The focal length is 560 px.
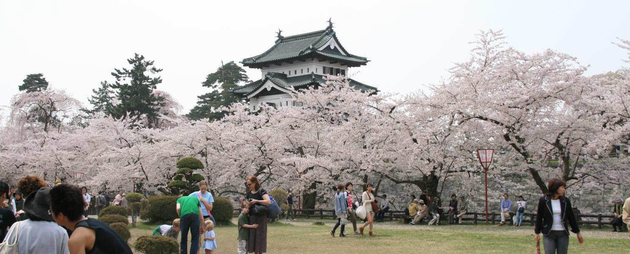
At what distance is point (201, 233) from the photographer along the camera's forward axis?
9.16 metres

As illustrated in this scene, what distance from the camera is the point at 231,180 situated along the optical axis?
25734 millimetres

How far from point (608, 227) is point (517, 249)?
28.6ft

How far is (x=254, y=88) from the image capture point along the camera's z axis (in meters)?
38.8

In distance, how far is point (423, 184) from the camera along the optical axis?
21734mm

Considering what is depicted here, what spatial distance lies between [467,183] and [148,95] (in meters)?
29.9

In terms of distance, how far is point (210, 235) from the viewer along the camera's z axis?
9469mm

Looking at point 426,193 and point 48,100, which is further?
point 48,100

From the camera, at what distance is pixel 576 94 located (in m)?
17.5

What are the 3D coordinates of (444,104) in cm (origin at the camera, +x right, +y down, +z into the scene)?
(441, -76, 1902)

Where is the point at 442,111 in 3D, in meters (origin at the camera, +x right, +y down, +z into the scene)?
(4.41, -0.55, 19.33)

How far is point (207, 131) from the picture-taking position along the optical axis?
26.7 metres

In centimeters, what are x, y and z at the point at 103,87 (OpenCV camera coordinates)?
(-2406, -450, 6341)

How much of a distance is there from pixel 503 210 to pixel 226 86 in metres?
36.4

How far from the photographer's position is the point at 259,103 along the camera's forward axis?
126 ft

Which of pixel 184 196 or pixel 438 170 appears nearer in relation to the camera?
pixel 184 196

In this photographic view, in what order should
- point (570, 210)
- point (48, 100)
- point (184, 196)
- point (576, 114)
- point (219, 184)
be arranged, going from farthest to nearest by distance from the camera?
1. point (48, 100)
2. point (219, 184)
3. point (576, 114)
4. point (184, 196)
5. point (570, 210)

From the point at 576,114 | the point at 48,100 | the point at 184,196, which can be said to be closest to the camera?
the point at 184,196

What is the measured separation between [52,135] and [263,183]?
16.1 meters

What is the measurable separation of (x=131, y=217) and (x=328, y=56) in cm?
1854

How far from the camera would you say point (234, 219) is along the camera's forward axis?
76.1 feet

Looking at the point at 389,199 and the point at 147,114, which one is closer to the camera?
the point at 389,199

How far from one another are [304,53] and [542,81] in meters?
21.9
